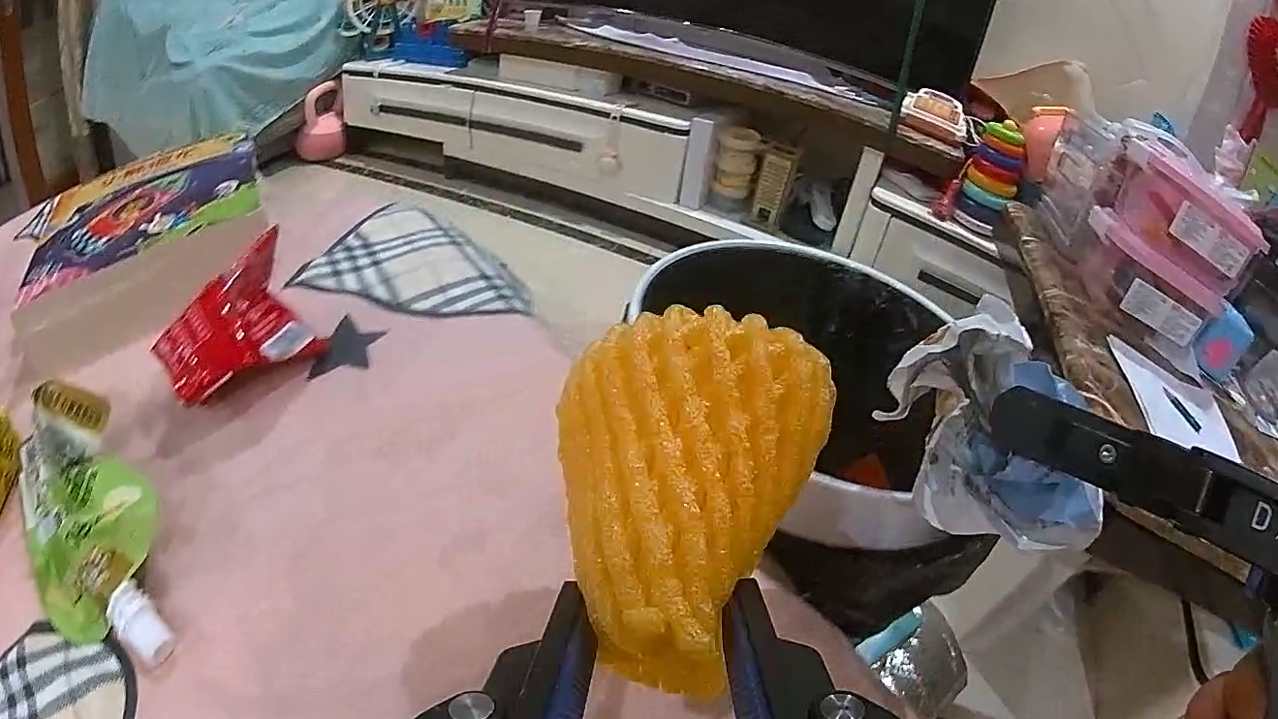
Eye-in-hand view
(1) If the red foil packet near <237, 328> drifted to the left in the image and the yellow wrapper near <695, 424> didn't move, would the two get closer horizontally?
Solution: no
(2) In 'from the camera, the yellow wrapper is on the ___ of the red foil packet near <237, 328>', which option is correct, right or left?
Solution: right
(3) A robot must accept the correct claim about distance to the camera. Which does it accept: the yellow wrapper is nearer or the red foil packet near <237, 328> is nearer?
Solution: the yellow wrapper is nearer
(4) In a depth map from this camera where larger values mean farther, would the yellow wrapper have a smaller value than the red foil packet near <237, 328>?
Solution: yes
